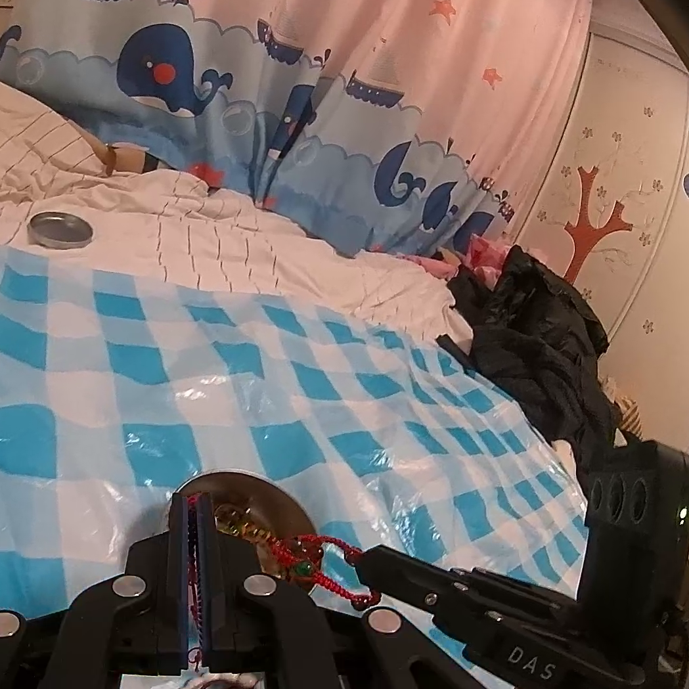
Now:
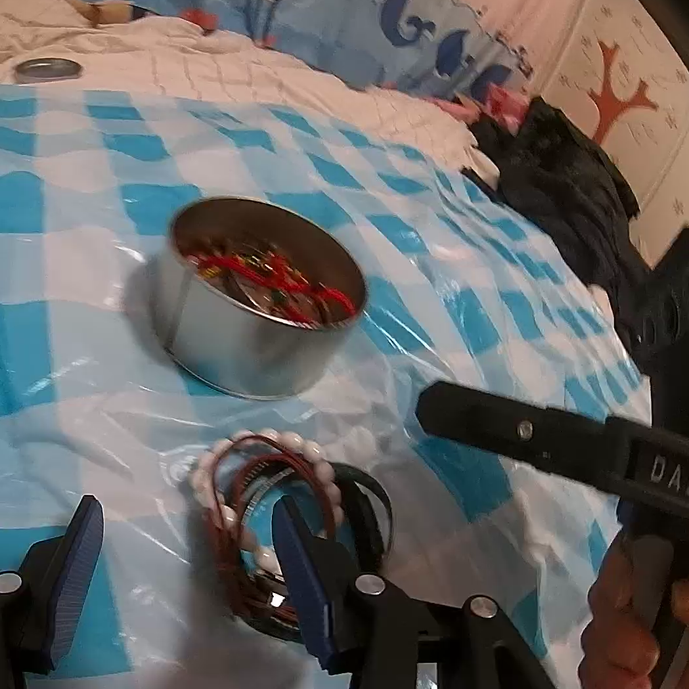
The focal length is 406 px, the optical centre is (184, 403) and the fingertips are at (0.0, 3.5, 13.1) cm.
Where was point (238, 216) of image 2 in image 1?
[223, 486]
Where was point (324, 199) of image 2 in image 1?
[301, 432]
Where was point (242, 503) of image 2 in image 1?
out of view
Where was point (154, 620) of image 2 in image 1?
out of view
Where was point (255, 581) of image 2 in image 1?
out of view
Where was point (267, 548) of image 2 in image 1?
out of view
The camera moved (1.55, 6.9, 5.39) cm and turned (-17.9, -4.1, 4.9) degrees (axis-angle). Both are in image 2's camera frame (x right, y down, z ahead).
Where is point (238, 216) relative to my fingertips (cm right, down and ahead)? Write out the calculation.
Match in image 1: (223, 486)
Lens distortion: too large to triangulate
Depth ≈ 20.1 cm
Right of the camera ≈ 2.9 cm
Down from the camera ≈ -10.1 cm
Offset = (right, down, depth) − fingertips = (2.9, -10.1, 20.1) − (0.0, 3.5, 13.1) = (2.9, -13.6, 7.0) cm
Between the fingers? no
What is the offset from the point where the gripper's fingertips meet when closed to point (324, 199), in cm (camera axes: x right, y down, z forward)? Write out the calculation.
Match in image 1: (301, 432)
Lens distortion: too large to triangulate
Depth ≈ 27.8 cm
Right of the camera ≈ 11.0 cm
Down from the camera ≈ -16.2 cm
Offset = (right, down, depth) − fingertips = (11.0, -16.2, 27.8) − (0.0, 3.5, 13.1) = (11.0, -19.7, 14.7) cm
Between the fingers? no
